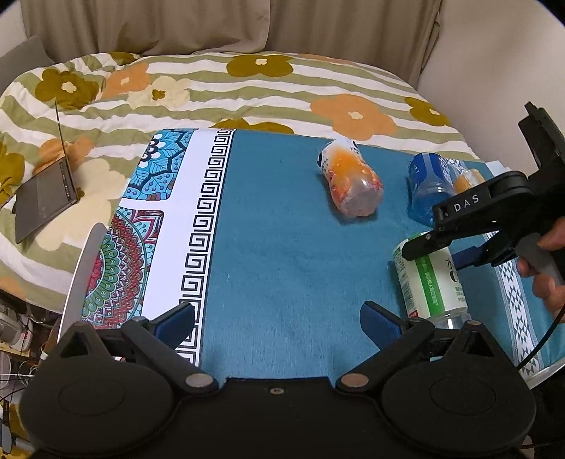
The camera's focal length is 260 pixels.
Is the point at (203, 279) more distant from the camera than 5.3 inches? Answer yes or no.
Yes.
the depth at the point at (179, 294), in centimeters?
Measured from the camera, the point at (179, 294) is 23.9 centimeters away.
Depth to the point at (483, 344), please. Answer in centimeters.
From the lens, the point at (483, 344) is about 7.1 centimeters away.
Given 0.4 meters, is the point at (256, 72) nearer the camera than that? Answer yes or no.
No.
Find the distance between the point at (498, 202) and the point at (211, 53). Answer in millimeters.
As the crow flies, the point at (498, 202) to the point at (211, 53) is 1236 millimeters.
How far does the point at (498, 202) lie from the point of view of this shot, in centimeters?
The point at (498, 202) has a depth from the camera of 14.1 centimeters.
